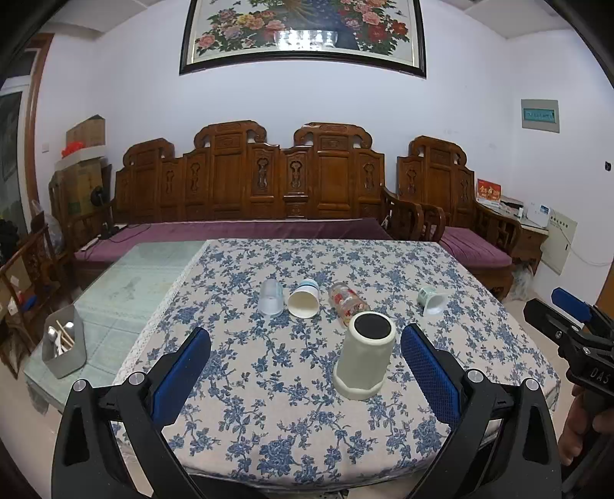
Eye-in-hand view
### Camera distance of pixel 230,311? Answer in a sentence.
Relative to the camera, pixel 230,311 sits at a depth of 530 mm.

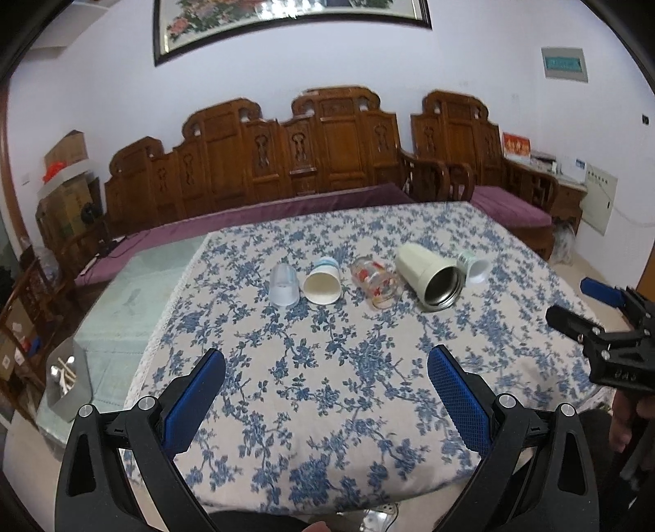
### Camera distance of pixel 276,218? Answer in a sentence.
Relative to the camera, pixel 276,218 sits at a depth of 1159 mm.

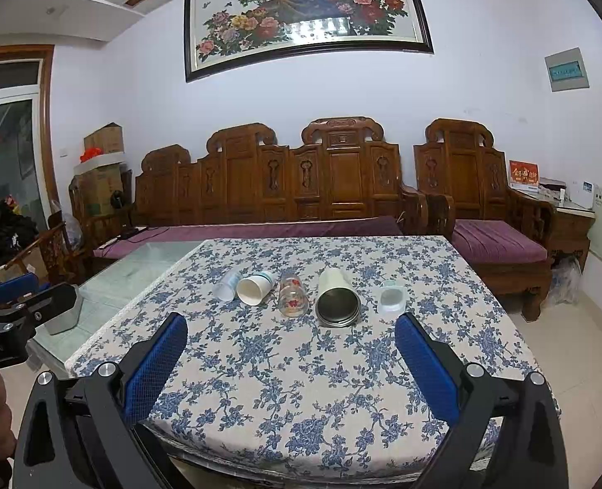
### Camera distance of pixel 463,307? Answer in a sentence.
Relative to the camera, pixel 463,307 sits at a depth of 493 mm.

